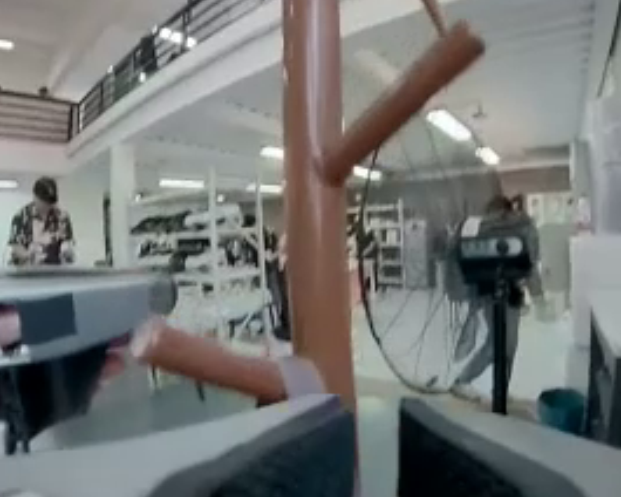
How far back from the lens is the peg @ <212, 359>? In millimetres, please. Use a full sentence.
The peg @ <212, 359> is at a depth of 135 mm.
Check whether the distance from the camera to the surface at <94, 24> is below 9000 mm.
yes
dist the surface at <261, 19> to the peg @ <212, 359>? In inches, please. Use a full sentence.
Going straight from the surface at <261, 19> to the peg @ <212, 359> covers 112 in.
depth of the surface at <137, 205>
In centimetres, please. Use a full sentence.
The estimated depth of the surface at <137, 205> from the camera is 416 cm.
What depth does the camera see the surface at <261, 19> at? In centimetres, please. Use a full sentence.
From the lens, the surface at <261, 19> is about 236 cm away.
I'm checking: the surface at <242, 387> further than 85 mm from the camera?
yes
